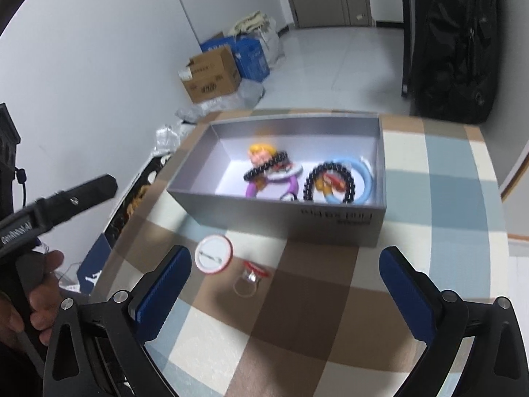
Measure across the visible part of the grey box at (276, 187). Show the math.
True span ≈ 11.5 cm
Endpoints: (274, 236), (281, 115)
Apparent span = √((281 − 274)² + (236 − 115)²) = 121 px
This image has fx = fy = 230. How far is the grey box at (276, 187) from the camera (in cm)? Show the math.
Distance from the camera = focal length × true span / apparent span = 230 × 11.5 / 121 = 21.9 cm
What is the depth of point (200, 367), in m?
0.133
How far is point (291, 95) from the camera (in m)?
1.158
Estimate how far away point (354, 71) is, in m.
1.215
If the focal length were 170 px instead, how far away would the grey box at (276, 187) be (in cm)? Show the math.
Distance from the camera = focal length × true span / apparent span = 170 × 11.5 / 121 = 16.2 cm
